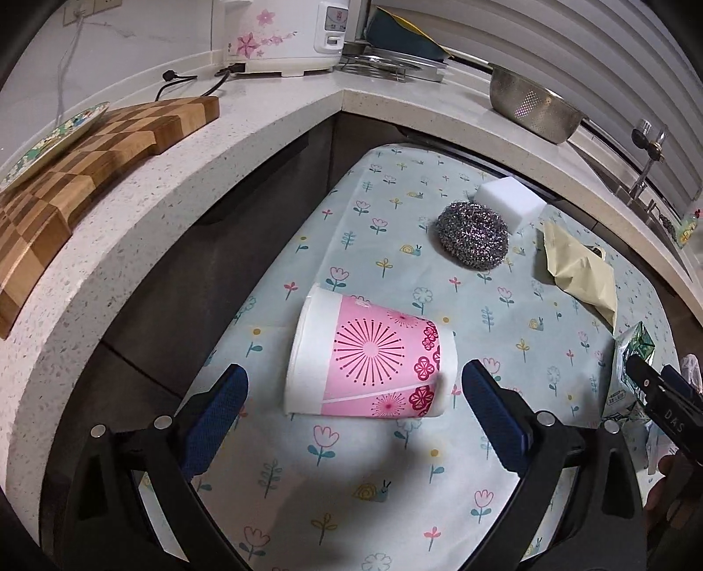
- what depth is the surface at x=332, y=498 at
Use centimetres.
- It's about 11.3 centimetres away.
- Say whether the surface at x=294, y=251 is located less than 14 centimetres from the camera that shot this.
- No.
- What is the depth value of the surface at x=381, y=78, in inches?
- 17.3 inches from the camera.
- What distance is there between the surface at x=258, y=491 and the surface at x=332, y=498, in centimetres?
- Roughly 4.1 centimetres.
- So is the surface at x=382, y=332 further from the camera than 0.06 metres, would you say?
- Yes.
